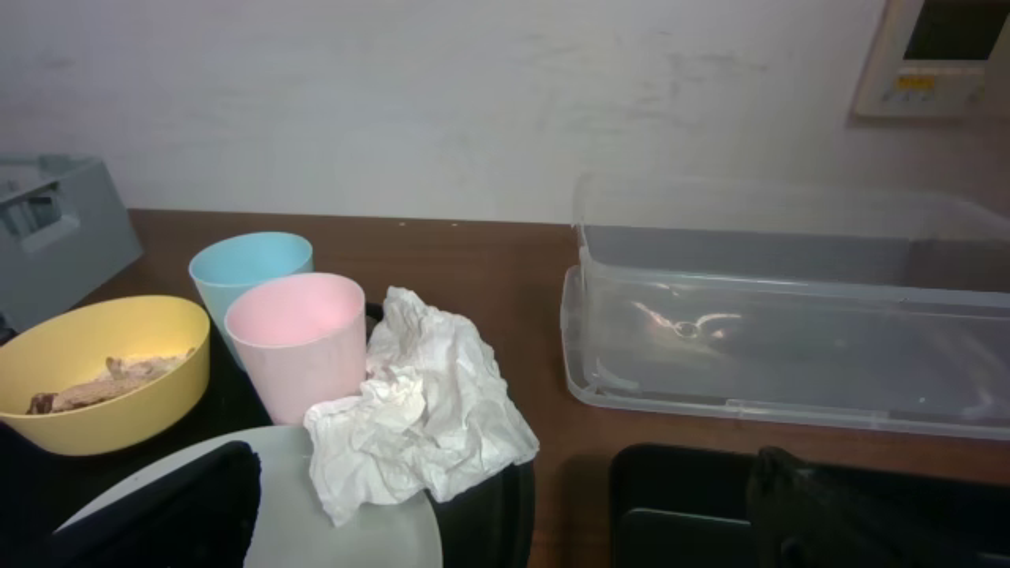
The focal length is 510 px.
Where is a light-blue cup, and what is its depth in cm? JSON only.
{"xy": [258, 257], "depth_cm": 37.4}
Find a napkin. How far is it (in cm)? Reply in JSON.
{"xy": [433, 431], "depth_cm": 26.4}
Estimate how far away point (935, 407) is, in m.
0.336
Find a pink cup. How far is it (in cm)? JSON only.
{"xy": [295, 317], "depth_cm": 32.7}
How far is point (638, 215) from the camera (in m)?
0.461
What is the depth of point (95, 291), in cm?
47.1
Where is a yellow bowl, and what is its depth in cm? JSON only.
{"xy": [142, 325], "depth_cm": 36.6}
